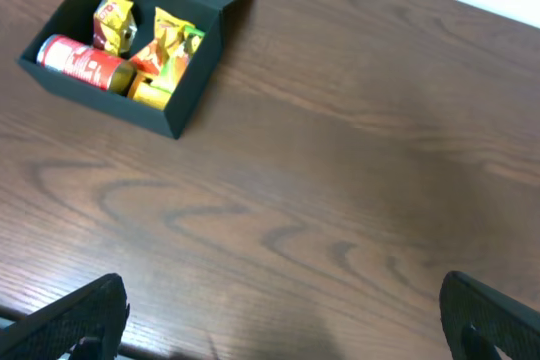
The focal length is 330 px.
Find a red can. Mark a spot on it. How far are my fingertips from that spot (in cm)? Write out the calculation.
Where the fingertips would meet: pixel (277, 297), depth ≈ 9.5 cm
Red can: pixel (66, 55), depth ≈ 41.2 cm
Forward = object depth - fingertip depth = 41.2 - 9.5 = 31.7 cm
Right of the fingertips ≈ -27.1 cm
Down from the fingertips ≈ -19.3 cm
Total distance = √(forward² + right² + down²) = √(31.7² + (-27.1)² + (-19.3)²) = 46.0 cm
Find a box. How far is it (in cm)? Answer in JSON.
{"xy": [71, 23], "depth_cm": 45.0}
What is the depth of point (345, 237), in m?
0.45
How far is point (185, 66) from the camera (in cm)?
45.8
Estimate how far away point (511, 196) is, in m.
0.51
